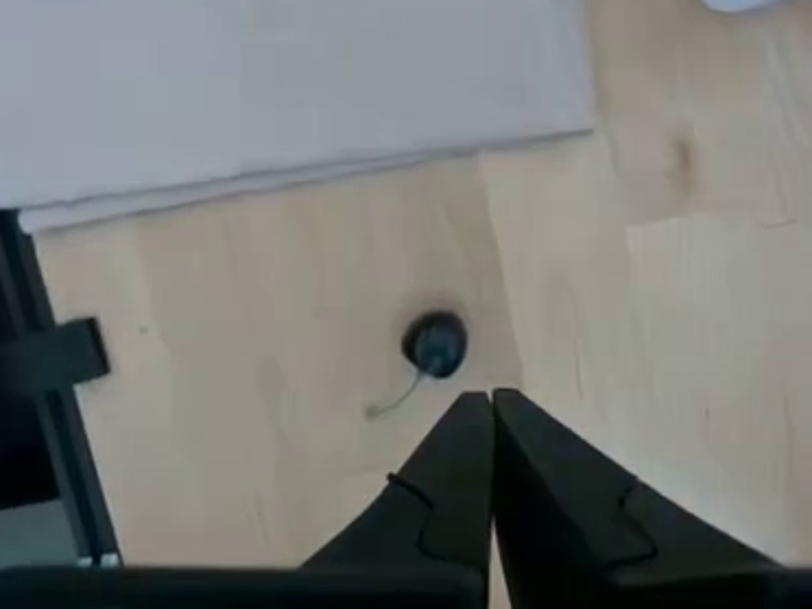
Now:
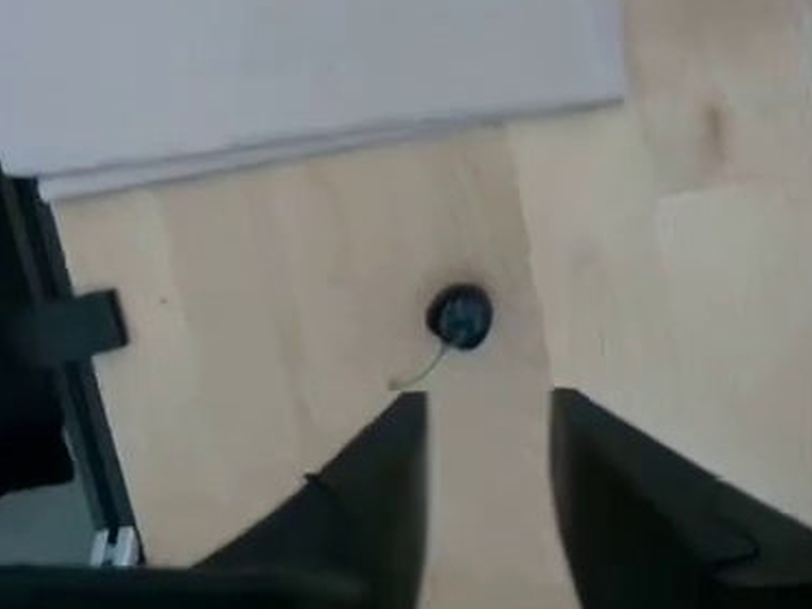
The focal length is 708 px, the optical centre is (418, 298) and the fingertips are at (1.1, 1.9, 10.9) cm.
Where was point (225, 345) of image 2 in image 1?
[205, 374]
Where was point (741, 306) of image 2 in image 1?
[711, 332]
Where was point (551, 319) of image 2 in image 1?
[526, 346]
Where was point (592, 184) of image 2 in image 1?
[563, 213]
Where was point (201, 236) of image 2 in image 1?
[180, 266]
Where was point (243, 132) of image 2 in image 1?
[220, 164]
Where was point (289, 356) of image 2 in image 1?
[268, 384]
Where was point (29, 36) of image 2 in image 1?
[8, 72]
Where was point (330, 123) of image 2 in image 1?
[304, 155]
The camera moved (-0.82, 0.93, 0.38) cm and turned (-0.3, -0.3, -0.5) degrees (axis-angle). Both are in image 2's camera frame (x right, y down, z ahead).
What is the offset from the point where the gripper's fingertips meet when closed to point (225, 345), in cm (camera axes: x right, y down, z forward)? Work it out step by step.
In image 1: (205, 374)
Lens distortion: small
Without the rotation = (205, 374) rotated by (0.3, 0.3, 0.5) degrees = (209, 368)
Shift in y = 368 - 345 = 23 px
Pixels from centre = 368 - 298 = 70 px
Depth = (focal length * move down - pixels from centre * move ahead) / shift = (708 * 0.93 - 70 * 0.38) / 23 = (658.44 - 26.6) / 23 = 631.84 / 23 = 27.5 cm
Right of the camera = (x - centre x) * depth / focal length = (225 - 418) * 27.5 / 708 = -7.5 cm
Down from the camera = (y - centre y) * depth / focal length = (345 - 298) * 27.5 / 708 = 1.8 cm
From the fingertips = (right, down, depth) - fingertips = (-7.5, 1.8, 27.5) - (1.1, 1.9, 10.9) = (-8.6, -0.1, 16.6) cm
Between the fingers? no
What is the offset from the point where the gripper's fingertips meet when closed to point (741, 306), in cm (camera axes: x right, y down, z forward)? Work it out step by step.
In image 1: (711, 332)
Lens distortion: small
Without the rotation = (711, 332) rotated by (0.3, 0.3, 0.5) degrees = (715, 331)
Shift in x = 715 - 741 = -26 px
Pixels from centre = 715 - 418 = 297 px
Depth = (focal length * move right - pixels from centre * move ahead) / shift = (708 * (-0.82) - 297 * 0.38) / (-26) = (-580.56 - 112.86) / (-26) = -693.42 / (-26) = 26.7 cm
Right of the camera = (x - centre x) * depth / focal length = (741 - 418) * 26.7 / 708 = 12.2 cm
Down from the camera = (y - centre y) * depth / focal length = (306 - 298) * 26.7 / 708 = 0.3 cm
From the fingertips = (right, down, depth) - fingertips = (12.2, 0.3, 26.7) - (1.1, 1.9, 10.9) = (11.1, -1.6, 15.8) cm
Between the fingers? no
